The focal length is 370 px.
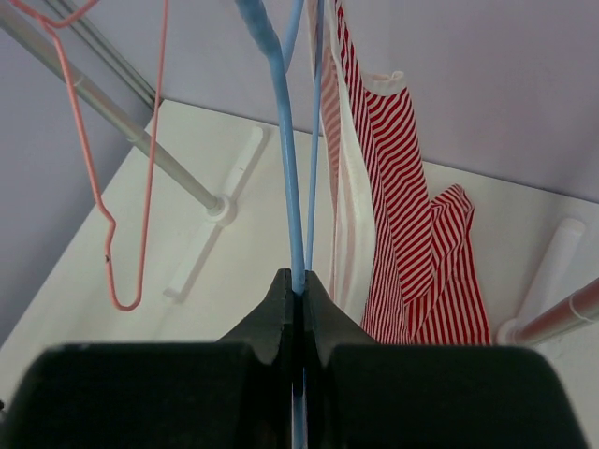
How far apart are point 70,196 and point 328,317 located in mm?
873

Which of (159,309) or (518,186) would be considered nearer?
(518,186)

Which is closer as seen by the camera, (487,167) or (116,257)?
(487,167)

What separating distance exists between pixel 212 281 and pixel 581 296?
52.7 centimetres

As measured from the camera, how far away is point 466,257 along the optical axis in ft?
1.728

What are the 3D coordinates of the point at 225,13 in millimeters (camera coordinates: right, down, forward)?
(-107, -295, 498)

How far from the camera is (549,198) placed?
0.531 metres

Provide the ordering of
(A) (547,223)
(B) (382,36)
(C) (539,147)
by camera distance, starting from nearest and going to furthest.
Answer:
1. (B) (382,36)
2. (C) (539,147)
3. (A) (547,223)

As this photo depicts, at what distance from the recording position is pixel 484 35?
0.359 m

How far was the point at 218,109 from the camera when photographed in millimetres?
789

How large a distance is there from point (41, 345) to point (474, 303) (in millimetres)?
770

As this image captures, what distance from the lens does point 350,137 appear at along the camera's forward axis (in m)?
0.194

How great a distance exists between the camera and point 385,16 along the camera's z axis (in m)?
0.390

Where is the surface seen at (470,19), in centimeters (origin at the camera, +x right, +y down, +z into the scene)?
(16.2, -20.3, 35.0)

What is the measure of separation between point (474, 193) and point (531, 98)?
0.188 m

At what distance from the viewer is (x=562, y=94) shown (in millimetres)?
380

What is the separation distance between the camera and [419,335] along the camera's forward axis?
1.653ft
